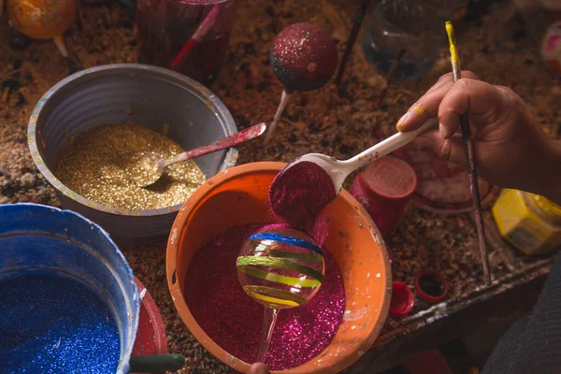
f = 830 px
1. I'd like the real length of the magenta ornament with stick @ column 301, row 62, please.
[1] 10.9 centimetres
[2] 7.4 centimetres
1
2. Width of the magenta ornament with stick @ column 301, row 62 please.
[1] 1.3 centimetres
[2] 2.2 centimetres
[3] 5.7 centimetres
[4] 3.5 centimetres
3
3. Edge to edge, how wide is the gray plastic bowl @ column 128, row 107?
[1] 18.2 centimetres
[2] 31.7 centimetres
1
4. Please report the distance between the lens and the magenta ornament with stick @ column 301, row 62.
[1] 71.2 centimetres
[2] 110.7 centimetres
1
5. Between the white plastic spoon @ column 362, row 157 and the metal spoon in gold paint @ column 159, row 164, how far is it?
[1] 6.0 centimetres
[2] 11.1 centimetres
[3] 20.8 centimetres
3
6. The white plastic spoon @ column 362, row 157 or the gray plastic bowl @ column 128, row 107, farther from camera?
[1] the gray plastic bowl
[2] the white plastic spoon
1
